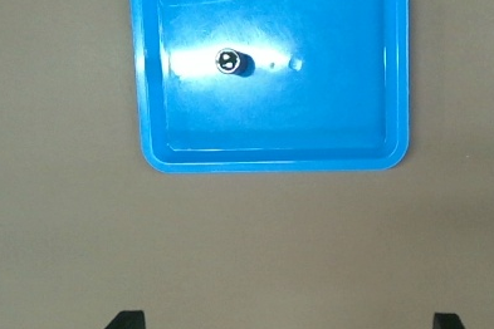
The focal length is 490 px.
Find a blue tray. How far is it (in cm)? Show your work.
Position in the image: (272, 50)
Edge pixels: (136, 61), (406, 57)
Size in pixels = sqrt((406 - 136)^2 + (61 - 57)^2) = 270 px
True size ≈ 33.2 cm
Depth = focal length * true size / size in pixels = 490 * 33.2 / 270 = 60.3 cm
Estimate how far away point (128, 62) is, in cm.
62.7
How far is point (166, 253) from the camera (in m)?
0.661
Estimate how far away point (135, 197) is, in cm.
65.2
